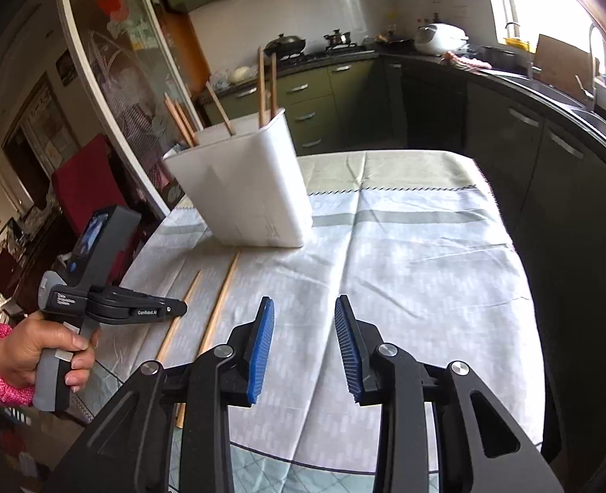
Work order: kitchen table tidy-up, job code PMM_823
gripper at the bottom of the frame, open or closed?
It's open.

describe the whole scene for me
A kitchen with dark green cabinets and a dark countertop curving around a table covered with a pale cloth. A white container on the table has several wooden sticks in it, and more sticks lie on the cloth. A hand at the left holds a handheld gripper device, and black jaws with blue pads reach in from the bottom.

Taking 0.52m as the threshold, is the holder near (244, 190) beyond it from the camera?
no

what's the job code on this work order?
PMM_823

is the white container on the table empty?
No, it has wooden sticks in it.

